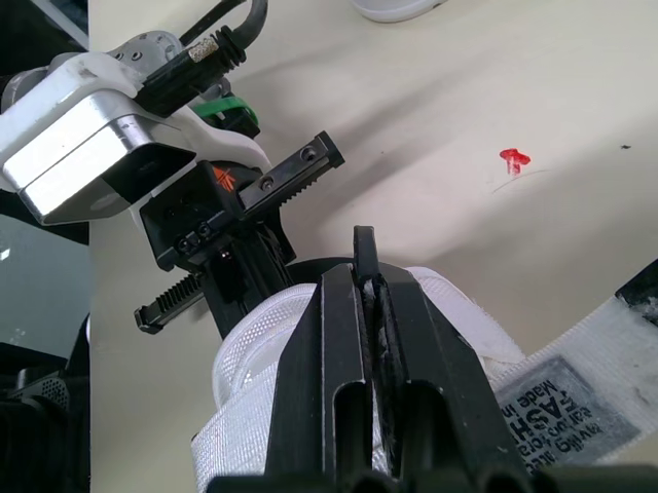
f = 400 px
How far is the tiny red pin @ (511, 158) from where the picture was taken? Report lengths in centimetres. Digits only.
17
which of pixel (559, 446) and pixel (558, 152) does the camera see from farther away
pixel (558, 152)
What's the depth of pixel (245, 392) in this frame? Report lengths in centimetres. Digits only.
11
